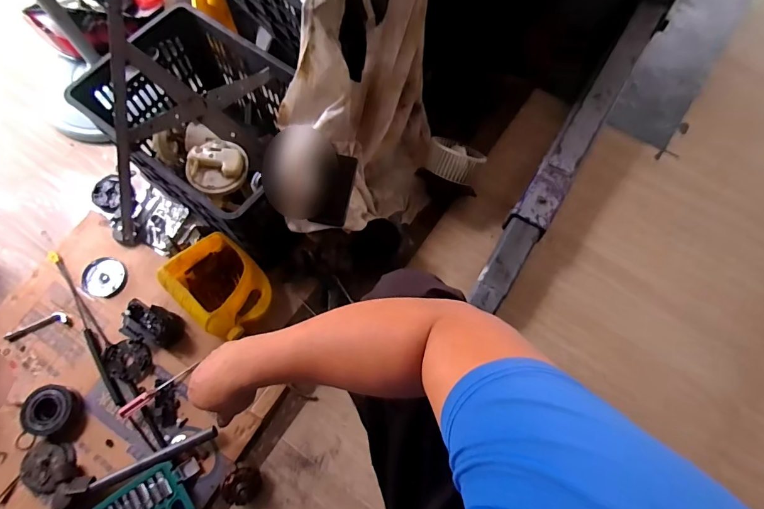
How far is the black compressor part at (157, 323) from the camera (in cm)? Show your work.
Edges: (122, 314), (185, 335)
Physical span ≈ 14.9 cm
Apparent span = √((185 - 122)² + (335 - 314)²) = 66 px
Focal length ≈ 390 px
Depth = focal length × physical span / apparent span = 390 × 14.9 / 66 = 88.0 cm
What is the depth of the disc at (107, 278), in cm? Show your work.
Edges: (81, 278), (128, 278)
Physical span ≈ 11.1 cm
Apparent span = 128 - 81 = 47 px
Depth = focal length × physical span / apparent span = 390 × 11.1 / 47 = 92.1 cm
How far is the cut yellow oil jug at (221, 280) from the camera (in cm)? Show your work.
Edges: (184, 249), (254, 323)
Physical span ≈ 23.0 cm
Apparent span = √((254 - 184)² + (323 - 249)²) = 102 px
Depth = focal length × physical span / apparent span = 390 × 23.0 / 102 = 87.9 cm
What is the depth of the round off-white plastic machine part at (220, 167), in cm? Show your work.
Edges: (184, 167), (248, 167)
Physical span ≈ 12.8 cm
Apparent span = 248 - 184 = 64 px
Depth = focal length × physical span / apparent span = 390 × 12.8 / 64 = 78.0 cm
